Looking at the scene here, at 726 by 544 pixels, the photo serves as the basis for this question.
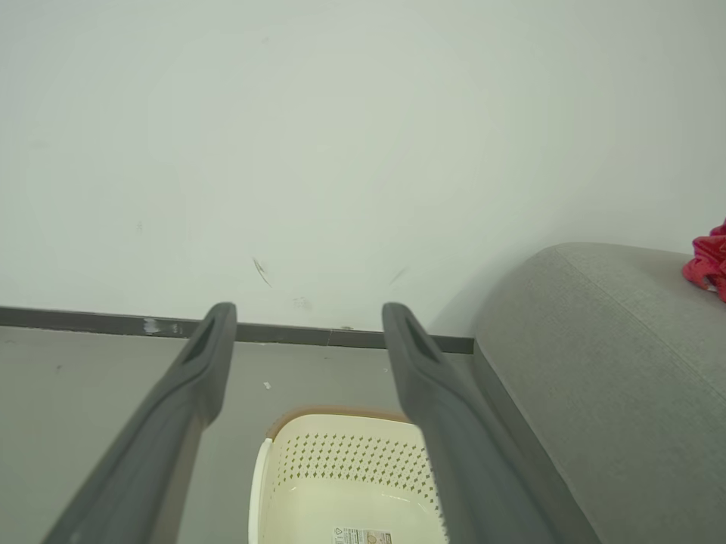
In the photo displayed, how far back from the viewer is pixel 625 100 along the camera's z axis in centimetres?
57.8

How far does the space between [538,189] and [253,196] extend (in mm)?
461

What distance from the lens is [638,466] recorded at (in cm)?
44.0

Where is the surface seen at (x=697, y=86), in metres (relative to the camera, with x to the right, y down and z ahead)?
(0.502, -0.279, 0.584)

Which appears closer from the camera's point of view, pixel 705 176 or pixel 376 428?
pixel 376 428

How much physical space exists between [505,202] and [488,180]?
57 millimetres

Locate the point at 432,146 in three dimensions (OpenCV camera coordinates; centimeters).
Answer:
(10.4, -18.6, 56.8)

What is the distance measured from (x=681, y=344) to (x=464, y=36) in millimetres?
446

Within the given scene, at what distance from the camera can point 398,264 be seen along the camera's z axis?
0.685m

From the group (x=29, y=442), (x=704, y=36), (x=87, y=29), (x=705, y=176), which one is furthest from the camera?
(x=705, y=176)

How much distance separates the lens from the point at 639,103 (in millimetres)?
586

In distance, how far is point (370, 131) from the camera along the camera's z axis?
21.11 inches

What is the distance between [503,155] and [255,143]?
14.78 inches

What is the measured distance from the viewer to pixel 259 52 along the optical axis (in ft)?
1.475

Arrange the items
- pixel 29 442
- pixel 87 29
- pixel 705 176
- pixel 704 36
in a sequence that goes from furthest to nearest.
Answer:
1. pixel 705 176
2. pixel 704 36
3. pixel 29 442
4. pixel 87 29

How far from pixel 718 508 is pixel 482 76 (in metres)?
0.539

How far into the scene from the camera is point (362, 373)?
2.400 ft

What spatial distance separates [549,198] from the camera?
2.169 feet

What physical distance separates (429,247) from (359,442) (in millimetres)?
340

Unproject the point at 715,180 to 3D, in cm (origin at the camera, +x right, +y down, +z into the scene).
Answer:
(62.0, -16.2, 69.7)

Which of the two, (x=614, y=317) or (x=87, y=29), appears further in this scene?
(x=614, y=317)

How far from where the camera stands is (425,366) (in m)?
0.088

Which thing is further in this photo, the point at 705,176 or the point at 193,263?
the point at 705,176
